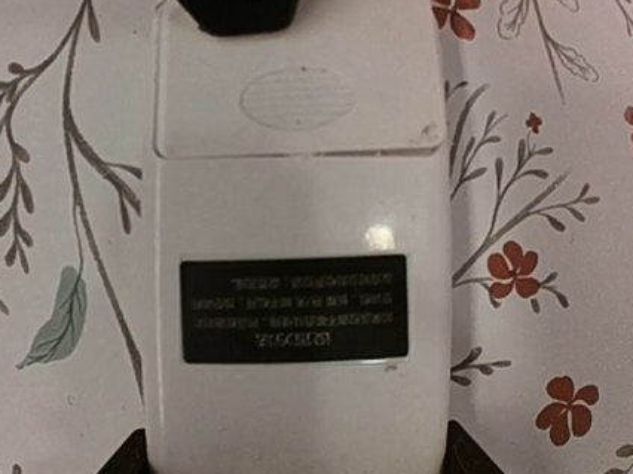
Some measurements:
A string stretched from the point at column 578, row 403 to the point at column 557, row 8 would measure 0.091 m.
In camera coordinates, the point at column 626, row 439 has a depth of 0.103 m.
The camera is separated from the point at column 64, row 63 by 0.097 m.
The camera is separated from the point at column 575, row 234 by 0.102 m.
From the point at column 626, row 439 to the point at column 64, row 63 it is 0.159 m.
When the point at column 208, row 283 and the point at column 578, row 403 are compared by distance to the camera, the closer is the point at column 208, row 283.
The distance between the lens and the point at column 36, row 34 is 0.097 m.
